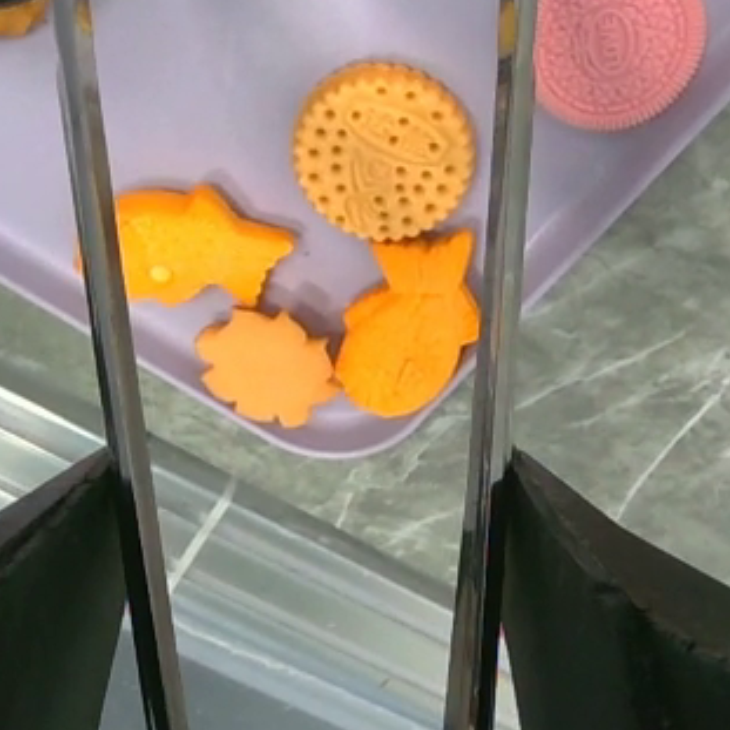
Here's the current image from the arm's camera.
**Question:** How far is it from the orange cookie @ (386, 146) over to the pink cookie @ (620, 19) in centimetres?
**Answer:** approx. 6.4 cm

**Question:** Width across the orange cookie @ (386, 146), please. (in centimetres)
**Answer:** approx. 4.7 cm

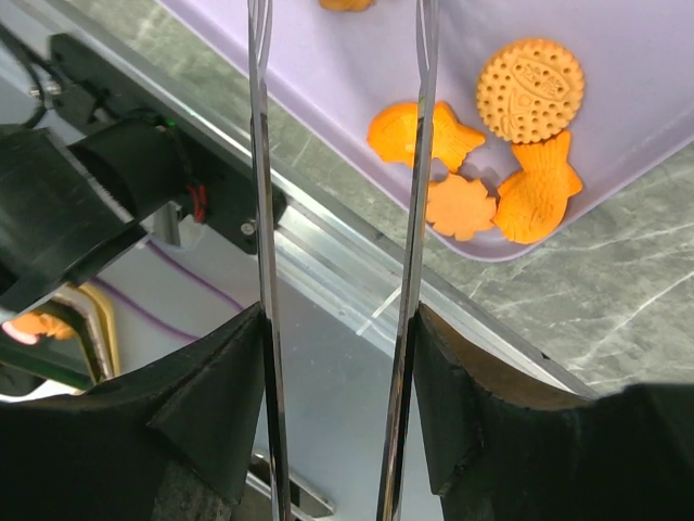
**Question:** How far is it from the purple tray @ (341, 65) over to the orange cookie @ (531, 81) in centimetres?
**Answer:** approx. 10.1 cm

